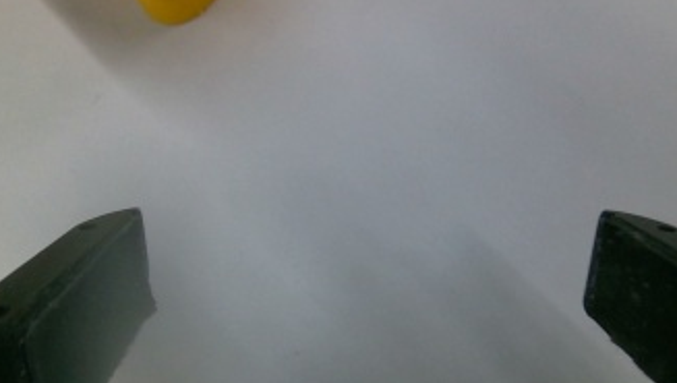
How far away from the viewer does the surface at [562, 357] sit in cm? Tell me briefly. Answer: Depth: 12.8 centimetres.
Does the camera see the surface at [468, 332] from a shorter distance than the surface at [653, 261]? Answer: No
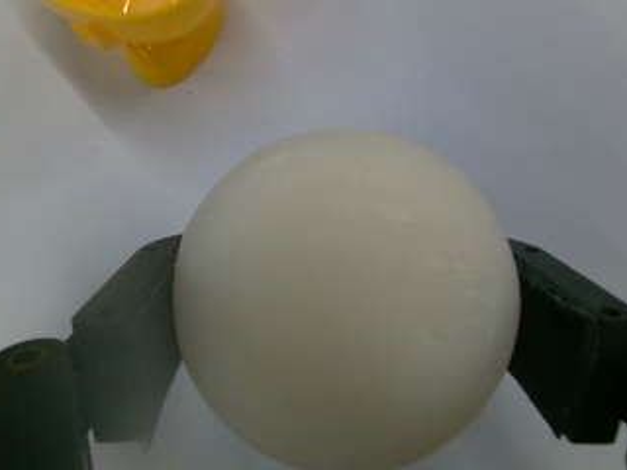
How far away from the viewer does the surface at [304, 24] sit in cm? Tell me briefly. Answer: Depth: 17.4 centimetres.
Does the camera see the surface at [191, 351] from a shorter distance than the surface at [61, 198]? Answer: Yes
